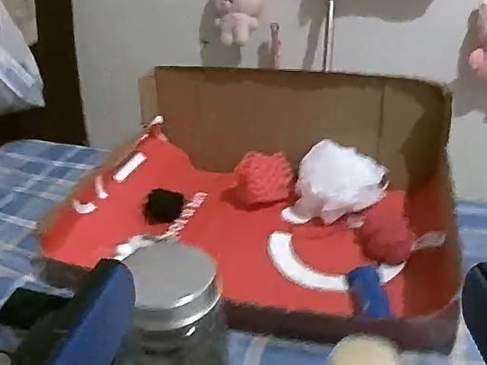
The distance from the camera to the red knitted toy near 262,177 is 501 mm.
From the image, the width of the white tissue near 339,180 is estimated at 89 mm.
